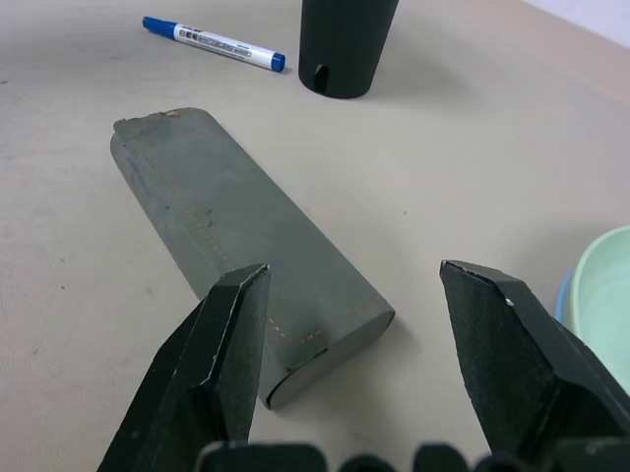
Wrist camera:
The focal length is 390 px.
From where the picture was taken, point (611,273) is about 0.179 m away.
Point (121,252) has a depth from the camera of 0.171 m.
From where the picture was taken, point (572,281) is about 0.142 m away.
